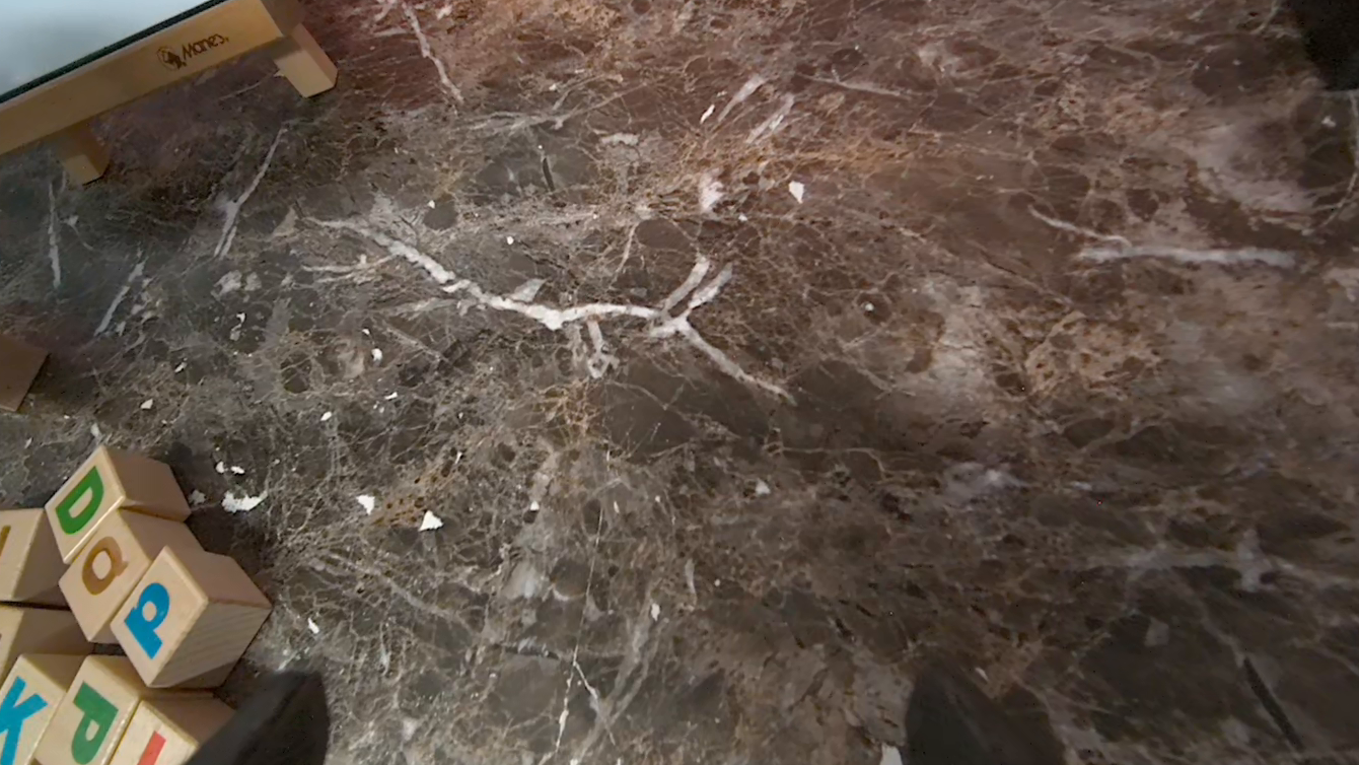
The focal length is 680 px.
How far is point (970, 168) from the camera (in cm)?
21.9
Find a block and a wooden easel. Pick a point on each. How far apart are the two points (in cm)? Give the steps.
Block: at (195, 612), depth ≈ 21.4 cm
Wooden easel: at (248, 24), depth ≈ 30.2 cm
Gap in the image plane ≈ 20.8 cm
Depth gap = 30.2 - 21.4 = 8.8 cm
Straight-line distance = sqrt(gap in the image plane^2 + depth gap^2) = sqrt(20.8^2 + 8.8^2) = 22.6 cm
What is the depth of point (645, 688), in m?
0.190
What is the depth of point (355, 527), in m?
0.241
